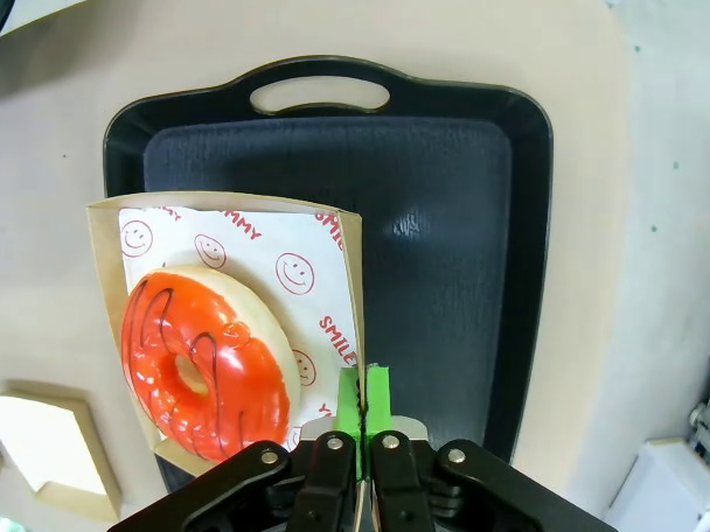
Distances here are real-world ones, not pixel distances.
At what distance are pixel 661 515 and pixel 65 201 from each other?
6.539 ft

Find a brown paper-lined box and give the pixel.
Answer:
[333,239]

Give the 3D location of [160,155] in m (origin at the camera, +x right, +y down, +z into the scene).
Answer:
(-0.133, -0.076, 0.264)

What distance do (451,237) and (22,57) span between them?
37.6 cm

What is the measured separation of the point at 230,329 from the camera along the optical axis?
144 mm

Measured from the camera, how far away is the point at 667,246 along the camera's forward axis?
1.203 meters

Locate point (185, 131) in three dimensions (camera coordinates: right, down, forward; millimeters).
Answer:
(-114, -91, 261)

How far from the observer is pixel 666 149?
111.6 cm

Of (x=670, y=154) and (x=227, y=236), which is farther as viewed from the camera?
(x=670, y=154)

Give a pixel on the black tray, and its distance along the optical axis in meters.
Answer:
[449, 165], 0.267 meters

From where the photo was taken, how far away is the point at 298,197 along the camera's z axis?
0.891ft

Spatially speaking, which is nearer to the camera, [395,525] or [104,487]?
[395,525]

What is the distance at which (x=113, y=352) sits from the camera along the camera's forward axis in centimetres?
30.5

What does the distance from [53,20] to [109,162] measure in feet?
0.508

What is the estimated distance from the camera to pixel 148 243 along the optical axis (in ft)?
0.545

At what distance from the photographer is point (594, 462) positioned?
143.7cm

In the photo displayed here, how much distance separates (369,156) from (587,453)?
1.701m

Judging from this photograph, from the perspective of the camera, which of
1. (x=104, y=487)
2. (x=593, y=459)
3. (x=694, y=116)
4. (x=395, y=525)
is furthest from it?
(x=593, y=459)

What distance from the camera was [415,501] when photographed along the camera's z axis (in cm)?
7.9

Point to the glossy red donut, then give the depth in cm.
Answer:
(204, 355), 14.6 cm
